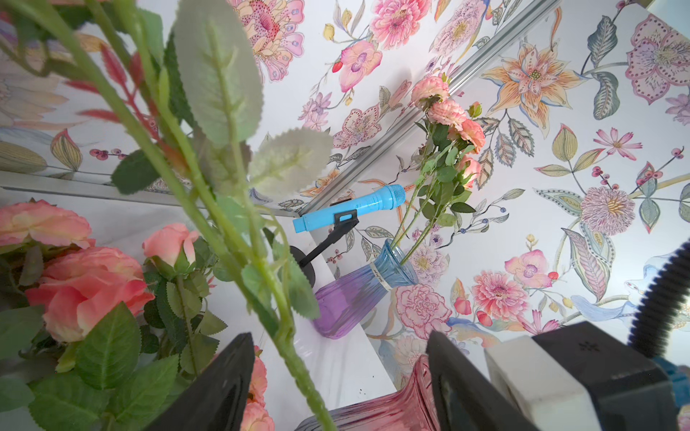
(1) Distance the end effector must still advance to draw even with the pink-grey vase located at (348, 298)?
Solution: 30.1 centimeters
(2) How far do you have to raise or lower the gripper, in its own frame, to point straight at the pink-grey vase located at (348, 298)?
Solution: 28.5 centimeters down
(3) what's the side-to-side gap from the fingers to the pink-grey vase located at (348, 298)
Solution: 1.4 centimeters right
